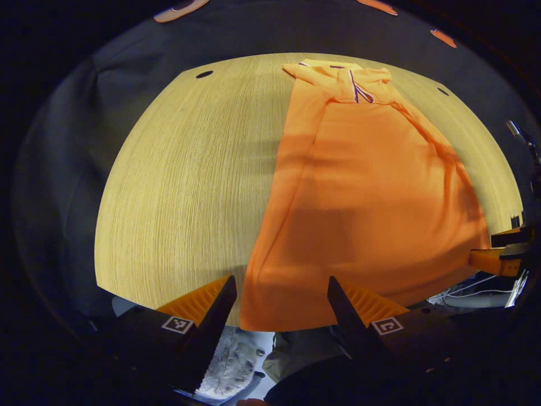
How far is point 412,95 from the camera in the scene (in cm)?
27.4

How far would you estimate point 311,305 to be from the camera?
0.163m

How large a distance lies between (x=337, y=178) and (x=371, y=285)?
15.4cm

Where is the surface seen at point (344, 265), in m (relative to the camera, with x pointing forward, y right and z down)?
(0.174, 0.080, 0.078)

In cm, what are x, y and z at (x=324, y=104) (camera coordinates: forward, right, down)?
(26.4, 9.1, -20.0)

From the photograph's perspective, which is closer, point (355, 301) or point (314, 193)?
point (355, 301)

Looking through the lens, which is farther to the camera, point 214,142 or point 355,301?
point 214,142

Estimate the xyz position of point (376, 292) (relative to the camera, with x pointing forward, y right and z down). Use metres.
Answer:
(0.156, 0.119, 0.117)

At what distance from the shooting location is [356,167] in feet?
0.706

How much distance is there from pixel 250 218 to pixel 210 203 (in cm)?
6.0

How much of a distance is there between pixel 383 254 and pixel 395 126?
255 millimetres

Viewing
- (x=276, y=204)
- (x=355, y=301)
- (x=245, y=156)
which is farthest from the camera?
(x=245, y=156)

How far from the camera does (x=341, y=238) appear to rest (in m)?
0.186

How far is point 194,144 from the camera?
0.272 meters

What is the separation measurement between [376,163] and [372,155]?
0.015 m

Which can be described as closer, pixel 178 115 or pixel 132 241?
pixel 132 241

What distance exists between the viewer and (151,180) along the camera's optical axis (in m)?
0.258

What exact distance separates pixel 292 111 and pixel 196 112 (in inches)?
8.02

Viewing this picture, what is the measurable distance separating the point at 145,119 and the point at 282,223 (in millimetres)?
481

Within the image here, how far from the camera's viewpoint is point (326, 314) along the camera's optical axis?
157 millimetres

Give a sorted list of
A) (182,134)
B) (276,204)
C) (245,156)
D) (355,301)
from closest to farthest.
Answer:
(355,301) → (276,204) → (245,156) → (182,134)

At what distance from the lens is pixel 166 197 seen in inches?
9.52

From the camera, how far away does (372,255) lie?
17.4 centimetres
